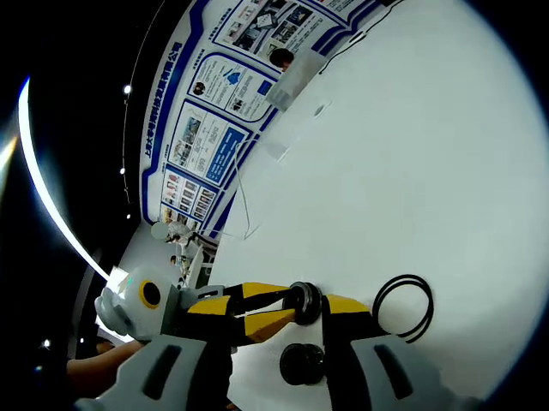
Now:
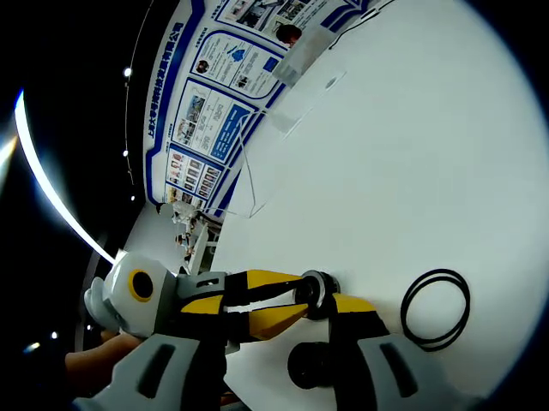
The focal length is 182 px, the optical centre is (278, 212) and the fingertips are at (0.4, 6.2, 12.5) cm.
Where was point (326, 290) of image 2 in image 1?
[311, 297]
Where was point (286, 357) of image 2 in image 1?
[277, 358]
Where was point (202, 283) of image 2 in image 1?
[203, 295]
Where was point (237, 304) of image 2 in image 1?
[234, 312]
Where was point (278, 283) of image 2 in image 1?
[269, 293]
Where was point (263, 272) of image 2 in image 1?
[257, 284]
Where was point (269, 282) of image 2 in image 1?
[262, 292]
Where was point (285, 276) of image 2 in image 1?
[275, 287]
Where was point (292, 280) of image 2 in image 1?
[282, 290]
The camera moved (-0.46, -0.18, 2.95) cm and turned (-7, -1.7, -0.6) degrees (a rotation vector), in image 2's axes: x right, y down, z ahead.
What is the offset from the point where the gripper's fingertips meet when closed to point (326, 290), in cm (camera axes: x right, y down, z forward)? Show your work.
Same point in image 1: (311, 297)
Lens distortion: small
With the camera's turn undone = (311, 297) rotated by (7, 1.7, 0.6) degrees = (314, 272)
Parallax in y = 272 - 290 = -18 px
Pixels from centre = 272 - 212 = 60 px
Depth = (focal length × move down - pixels from centre × move ahead) / parallax = (182 × (-0.18) - 60 × 2.95) / (-18) = (-32.76 - 177) / (-18) = -209.76 / (-18) = 11.7 cm
Right of the camera ≈ 3.4 cm
Down from the camera ≈ 5.5 cm
From the fingertips = (right, down, depth) - fingertips = (3.4, 5.5, 11.7) - (0.4, 6.2, 12.5) = (3.0, -0.7, -0.8) cm
Between the fingers? maybe
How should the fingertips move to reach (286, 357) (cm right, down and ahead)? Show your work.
Same point in image 1: (277, 358)
Lens distortion: too large to triangulate
Depth by eye ≈ 14.3 cm
Right of the camera ≈ 0.8 cm
Down from the camera ≈ 15.0 cm
From the fingertips = (right, down, depth) - fingertips = (0.8, 15.0, 14.3) - (0.4, 6.2, 12.5) = (0.4, 8.8, 1.8) cm
Between the fingers? no
